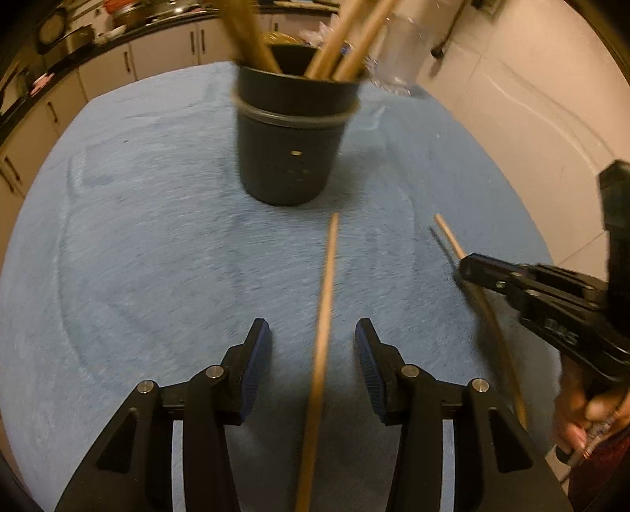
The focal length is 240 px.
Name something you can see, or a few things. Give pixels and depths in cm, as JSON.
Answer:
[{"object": "wooden stick", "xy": [325, 315], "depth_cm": 14.2}, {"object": "dark utensil holder", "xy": [289, 134], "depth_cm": 12.0}, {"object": "blue cloth", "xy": [138, 236], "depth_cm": 14.4}]

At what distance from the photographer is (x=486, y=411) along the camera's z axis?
0.158ft

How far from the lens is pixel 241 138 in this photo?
134mm

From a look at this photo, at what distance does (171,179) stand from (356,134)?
192 millimetres

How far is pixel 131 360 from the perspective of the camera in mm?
108

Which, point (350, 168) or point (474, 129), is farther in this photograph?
point (474, 129)

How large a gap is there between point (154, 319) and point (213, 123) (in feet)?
0.66

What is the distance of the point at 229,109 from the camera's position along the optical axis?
0.23 meters

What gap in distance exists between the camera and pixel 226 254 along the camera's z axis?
15.0cm

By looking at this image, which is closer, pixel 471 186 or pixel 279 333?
pixel 279 333

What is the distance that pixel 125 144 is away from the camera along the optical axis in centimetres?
18.4

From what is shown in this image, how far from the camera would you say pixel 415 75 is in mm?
314

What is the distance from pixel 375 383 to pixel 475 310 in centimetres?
14.0

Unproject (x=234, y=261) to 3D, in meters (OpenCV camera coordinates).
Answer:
(-0.049, 0.000, 0.149)

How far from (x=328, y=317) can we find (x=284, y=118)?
11.5 centimetres

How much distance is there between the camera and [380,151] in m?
0.23

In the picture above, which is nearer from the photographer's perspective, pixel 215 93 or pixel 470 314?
pixel 470 314

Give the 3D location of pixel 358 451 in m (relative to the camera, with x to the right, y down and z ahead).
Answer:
(0.027, 0.111, 0.107)
